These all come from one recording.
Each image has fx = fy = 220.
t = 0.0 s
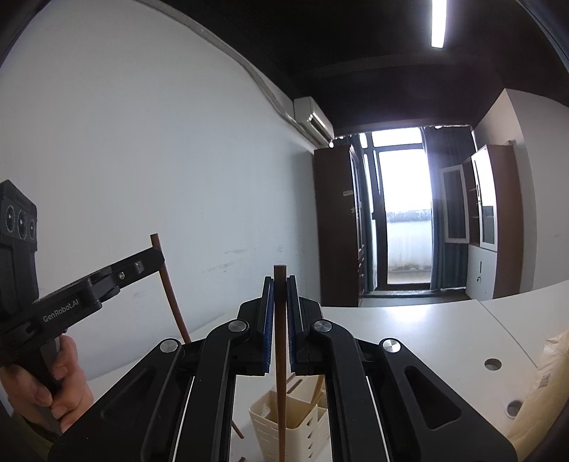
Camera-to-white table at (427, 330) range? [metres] Its depth is about 0.53 meters.
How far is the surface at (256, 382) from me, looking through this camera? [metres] About 0.44 meters from the camera.
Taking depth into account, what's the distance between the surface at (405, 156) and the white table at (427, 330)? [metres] Best guess: 2.67 meters.
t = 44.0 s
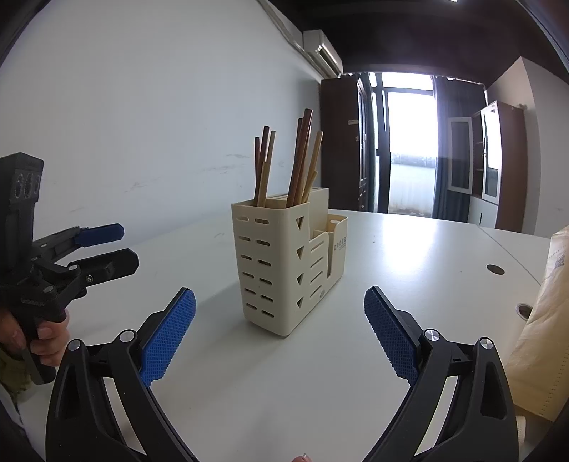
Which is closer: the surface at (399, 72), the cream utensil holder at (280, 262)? Looks like the cream utensil holder at (280, 262).
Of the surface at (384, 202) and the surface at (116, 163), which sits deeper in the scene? I'd go with the surface at (384, 202).
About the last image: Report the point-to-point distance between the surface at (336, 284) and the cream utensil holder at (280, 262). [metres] They're about 0.18 meters apart.
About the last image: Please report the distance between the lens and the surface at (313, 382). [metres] The depth is 0.17 meters.
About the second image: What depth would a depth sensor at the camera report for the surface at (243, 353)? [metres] About 0.21 meters.
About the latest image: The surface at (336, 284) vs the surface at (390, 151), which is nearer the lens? The surface at (336, 284) is closer.
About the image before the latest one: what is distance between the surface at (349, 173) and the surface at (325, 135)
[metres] Close to 0.57 meters.
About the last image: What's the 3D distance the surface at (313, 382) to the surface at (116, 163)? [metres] Around 0.75 meters.
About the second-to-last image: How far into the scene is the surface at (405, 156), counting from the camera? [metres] The camera is 2.52 meters from the surface at (405, 156).
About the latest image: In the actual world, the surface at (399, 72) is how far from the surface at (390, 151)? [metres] Somewhere around 1.13 meters.
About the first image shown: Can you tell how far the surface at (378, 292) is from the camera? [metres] Looks like 2.69 meters.
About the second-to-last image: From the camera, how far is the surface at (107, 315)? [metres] It's roughly 0.48 meters from the lens.
